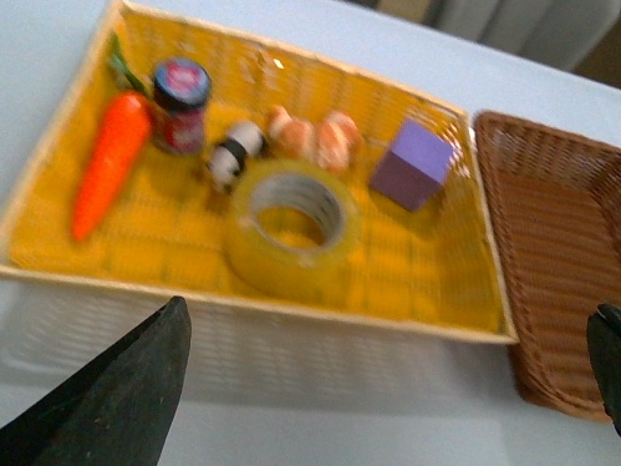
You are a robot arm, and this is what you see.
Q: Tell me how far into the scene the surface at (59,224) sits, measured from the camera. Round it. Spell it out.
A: fifteen inches
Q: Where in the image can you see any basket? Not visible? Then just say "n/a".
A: (589,269)
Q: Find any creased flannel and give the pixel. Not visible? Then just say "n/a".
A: n/a
